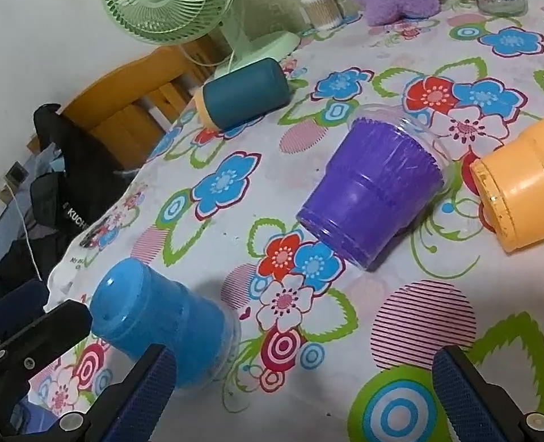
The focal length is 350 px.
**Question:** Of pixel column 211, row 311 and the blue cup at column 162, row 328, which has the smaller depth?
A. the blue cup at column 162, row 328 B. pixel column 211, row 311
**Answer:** A

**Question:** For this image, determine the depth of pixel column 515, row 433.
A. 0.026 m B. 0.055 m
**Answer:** B

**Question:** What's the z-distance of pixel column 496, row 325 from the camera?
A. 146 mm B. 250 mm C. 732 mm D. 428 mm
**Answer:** A

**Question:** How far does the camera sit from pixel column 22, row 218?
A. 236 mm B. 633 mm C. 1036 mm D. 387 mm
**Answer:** C

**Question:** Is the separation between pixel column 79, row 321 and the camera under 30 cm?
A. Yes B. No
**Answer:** A

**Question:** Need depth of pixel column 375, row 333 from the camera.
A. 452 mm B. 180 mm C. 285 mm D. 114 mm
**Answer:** B

